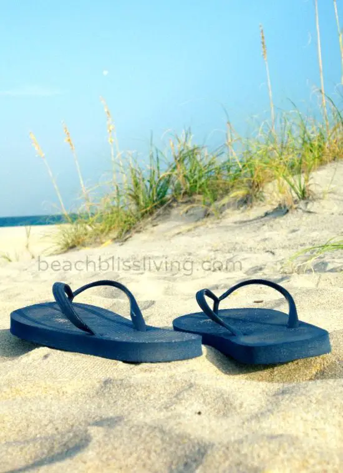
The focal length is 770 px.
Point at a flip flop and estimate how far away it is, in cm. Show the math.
Position in the image: (100, 329)
Endpoints: (12, 312), (201, 349)
Size in pixels = √((201 − 12)² + (349 − 312)²) = 193 px
Actual size ≈ 22.7 cm
Depth = focal length × actual size / size in pixels = 770 × 22.7 / 193 = 90.6 cm
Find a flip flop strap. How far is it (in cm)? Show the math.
Position in the image: (217, 301)
Endpoints: (197, 301), (294, 303)
Size in pixels = √((294 − 197)² + (303 − 301)²) = 97 px
Actual size ≈ 11.8 cm
Depth = focal length × actual size / size in pixels = 770 × 11.8 / 97 = 93.7 cm
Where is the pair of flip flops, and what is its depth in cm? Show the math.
Position in the image: (170, 344)
Endpoints: (10, 321), (327, 336)
Size in pixels = √((327 − 10)² + (336 − 321)²) = 317 px
Actual size ≈ 37.3 cm
Depth = focal length × actual size / size in pixels = 770 × 37.3 / 317 = 90.6 cm
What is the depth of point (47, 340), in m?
0.911
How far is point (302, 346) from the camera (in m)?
0.847
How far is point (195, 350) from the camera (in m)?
0.866
